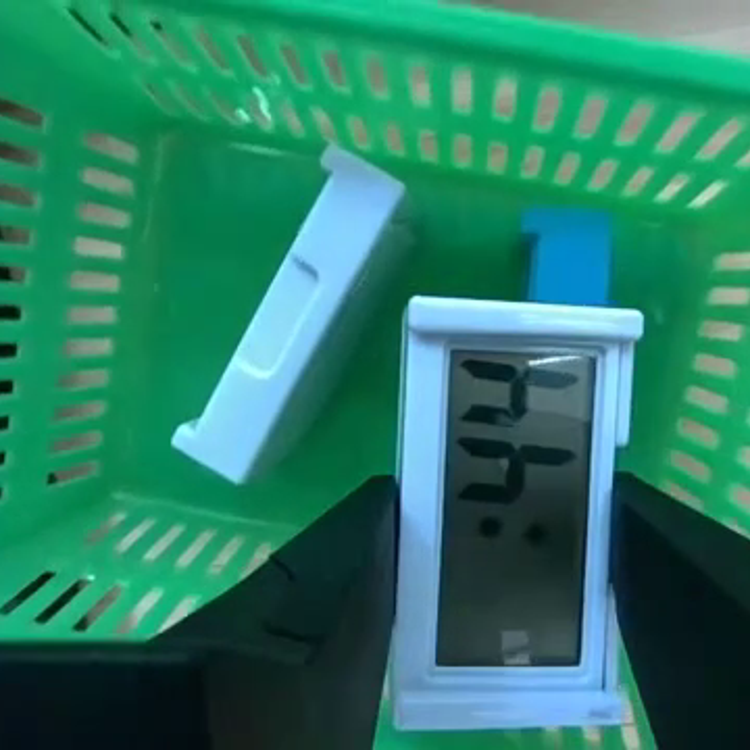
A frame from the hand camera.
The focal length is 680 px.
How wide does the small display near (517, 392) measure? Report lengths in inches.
The true width of the small display near (517, 392) is 0.8 in.

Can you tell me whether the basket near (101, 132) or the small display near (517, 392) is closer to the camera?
Looking at the basket near (101, 132) and the small display near (517, 392), the camera sits closer to the small display.

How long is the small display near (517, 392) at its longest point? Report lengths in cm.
Measured end to end, the small display near (517, 392) is approximately 4.3 cm.

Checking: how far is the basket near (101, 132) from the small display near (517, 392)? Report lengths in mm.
Straight-line distance, the basket near (101, 132) to the small display near (517, 392): 102 mm.

